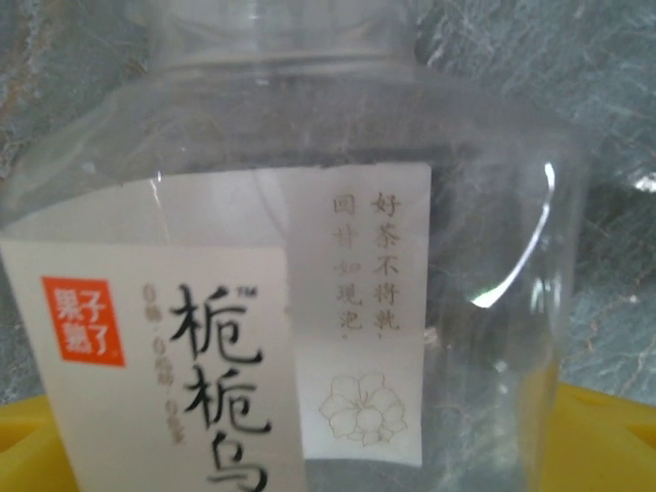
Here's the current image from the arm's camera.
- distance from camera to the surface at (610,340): 0.096 m
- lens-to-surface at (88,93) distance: 0.082 m
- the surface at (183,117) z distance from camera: 0.082 m
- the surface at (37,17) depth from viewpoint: 0.077 m
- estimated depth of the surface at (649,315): 0.094 m
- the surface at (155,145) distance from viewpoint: 0.084 m
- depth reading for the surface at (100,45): 0.078 m
